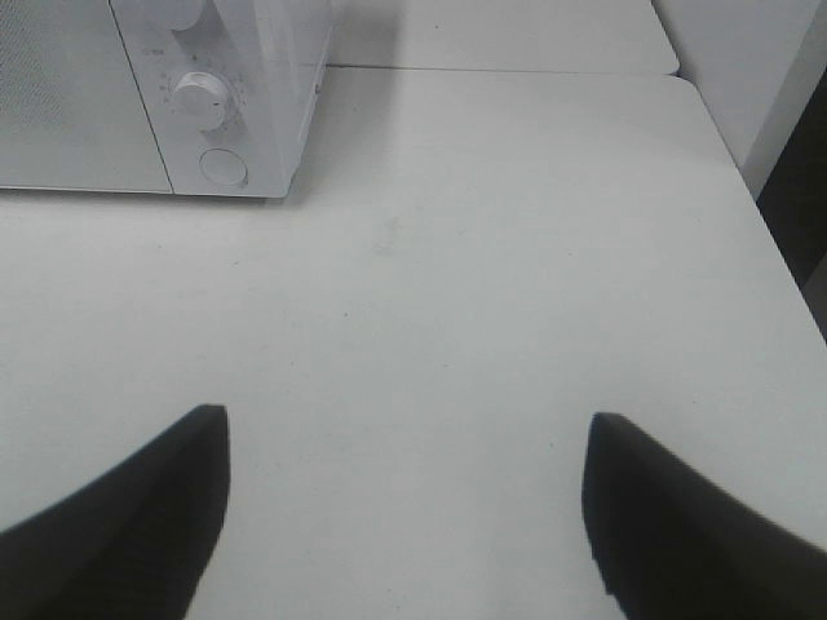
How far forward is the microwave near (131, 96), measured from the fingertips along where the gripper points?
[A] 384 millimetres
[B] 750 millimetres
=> [A]
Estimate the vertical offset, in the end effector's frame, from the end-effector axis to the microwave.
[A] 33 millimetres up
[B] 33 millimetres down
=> [A]
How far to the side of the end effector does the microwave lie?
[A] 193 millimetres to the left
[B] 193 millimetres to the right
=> [A]
